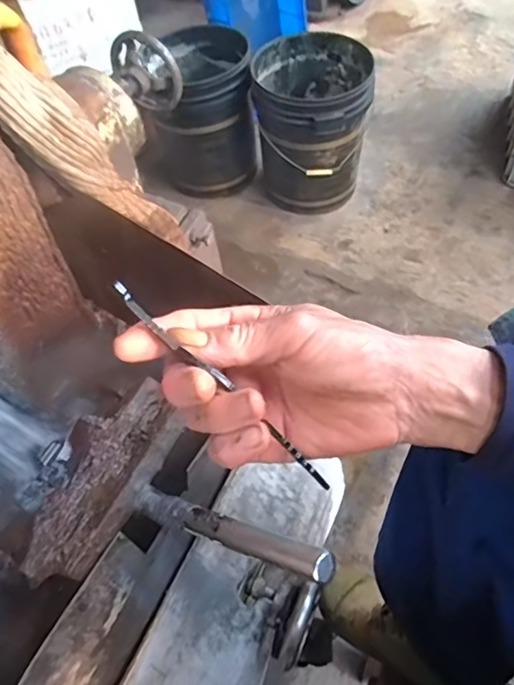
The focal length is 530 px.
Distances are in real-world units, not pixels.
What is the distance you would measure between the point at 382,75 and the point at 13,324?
2.210 metres

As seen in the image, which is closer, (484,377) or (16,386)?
(484,377)

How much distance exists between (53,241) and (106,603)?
388mm

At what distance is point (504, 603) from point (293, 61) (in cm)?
176.5

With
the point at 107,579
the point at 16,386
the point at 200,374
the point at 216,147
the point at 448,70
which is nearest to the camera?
the point at 200,374

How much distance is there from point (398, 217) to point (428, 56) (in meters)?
1.117

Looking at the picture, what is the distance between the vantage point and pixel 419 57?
242.5 centimetres

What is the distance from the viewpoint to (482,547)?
35.9 centimetres

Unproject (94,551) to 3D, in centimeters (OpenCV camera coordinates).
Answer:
(-12.0, 15.5, 39.5)

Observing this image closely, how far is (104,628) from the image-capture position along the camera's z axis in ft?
1.304

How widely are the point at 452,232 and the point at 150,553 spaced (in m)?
1.604

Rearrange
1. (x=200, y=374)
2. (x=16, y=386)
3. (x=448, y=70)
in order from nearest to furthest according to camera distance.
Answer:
(x=200, y=374) → (x=16, y=386) → (x=448, y=70)

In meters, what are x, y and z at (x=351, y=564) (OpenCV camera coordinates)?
(0.210, 0.491, 1.185)

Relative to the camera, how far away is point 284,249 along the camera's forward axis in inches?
68.38

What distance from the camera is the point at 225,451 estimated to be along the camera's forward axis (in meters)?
0.253

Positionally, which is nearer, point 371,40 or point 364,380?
point 364,380

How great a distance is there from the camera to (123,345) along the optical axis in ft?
0.863

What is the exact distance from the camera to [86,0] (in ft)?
5.236

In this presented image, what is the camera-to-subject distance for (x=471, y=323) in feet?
4.907

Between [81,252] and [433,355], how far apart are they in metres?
0.435

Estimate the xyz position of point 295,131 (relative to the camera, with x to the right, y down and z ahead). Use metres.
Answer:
(0.111, -0.617, 1.565)

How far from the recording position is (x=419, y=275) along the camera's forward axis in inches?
65.65

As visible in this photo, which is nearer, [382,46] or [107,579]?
[107,579]
